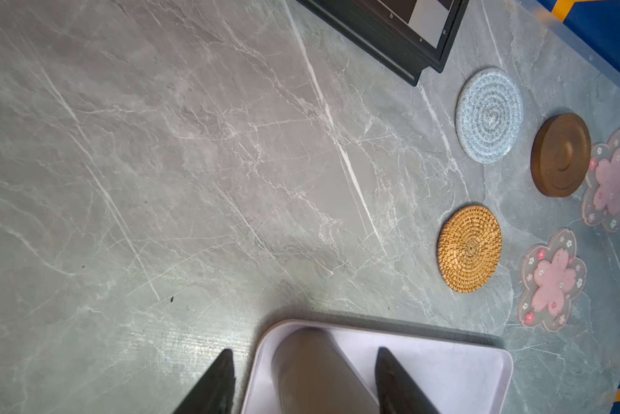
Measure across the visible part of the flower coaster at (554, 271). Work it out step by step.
Real size ≈ 14.9 cm
Opposite edges: (548, 330), (557, 231)
Apparent size = √((557 - 548)² + (330 - 231)²) = 99 px
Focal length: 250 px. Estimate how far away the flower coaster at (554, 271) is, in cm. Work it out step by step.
Distance from the camera = focal length × real size / apparent size = 250 × 14.9 / 99 = 37.6 cm
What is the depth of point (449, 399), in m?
0.350
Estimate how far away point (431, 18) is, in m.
0.235
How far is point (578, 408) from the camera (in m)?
0.456
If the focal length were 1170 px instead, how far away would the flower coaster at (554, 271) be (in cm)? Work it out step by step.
Distance from the camera = focal length × real size / apparent size = 1170 × 14.9 / 99 = 176.1 cm
